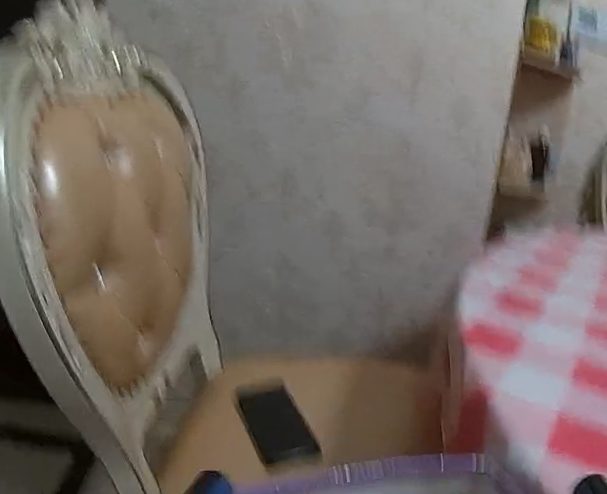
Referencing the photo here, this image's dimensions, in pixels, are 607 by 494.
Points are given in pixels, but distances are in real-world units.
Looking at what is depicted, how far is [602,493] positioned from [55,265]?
431mm

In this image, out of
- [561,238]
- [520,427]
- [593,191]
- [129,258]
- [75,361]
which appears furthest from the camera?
[593,191]

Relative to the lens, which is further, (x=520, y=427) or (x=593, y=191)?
(x=593, y=191)

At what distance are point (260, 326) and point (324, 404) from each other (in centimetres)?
58.0

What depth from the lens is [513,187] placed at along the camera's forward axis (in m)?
1.16

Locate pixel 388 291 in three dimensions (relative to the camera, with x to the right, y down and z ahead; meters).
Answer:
(0.208, 0.110, 1.178)

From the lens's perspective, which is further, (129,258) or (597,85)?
(597,85)

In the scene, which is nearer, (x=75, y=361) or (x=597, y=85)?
(x=75, y=361)

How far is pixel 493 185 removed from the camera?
107.7 cm

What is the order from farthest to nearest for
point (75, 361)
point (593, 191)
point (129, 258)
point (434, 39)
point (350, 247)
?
point (593, 191) > point (350, 247) > point (434, 39) > point (129, 258) > point (75, 361)

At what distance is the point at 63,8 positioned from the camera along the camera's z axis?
18.55 inches

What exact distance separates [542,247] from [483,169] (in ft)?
1.31

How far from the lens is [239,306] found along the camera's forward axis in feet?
4.00

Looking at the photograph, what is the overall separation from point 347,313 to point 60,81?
0.91 meters

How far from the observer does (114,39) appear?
1.944 feet

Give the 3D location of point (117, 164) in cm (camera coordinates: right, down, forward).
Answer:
(-20.7, -9.8, 51.0)

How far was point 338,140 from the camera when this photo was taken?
108.0 centimetres

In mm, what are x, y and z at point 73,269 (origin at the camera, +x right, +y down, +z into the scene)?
(-218, 11, 424)

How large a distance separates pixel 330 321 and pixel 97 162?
84.5cm

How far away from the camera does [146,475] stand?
0.52 metres

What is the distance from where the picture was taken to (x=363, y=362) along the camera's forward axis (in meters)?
0.79

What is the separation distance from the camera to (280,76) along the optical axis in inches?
41.04

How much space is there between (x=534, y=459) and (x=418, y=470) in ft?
0.25
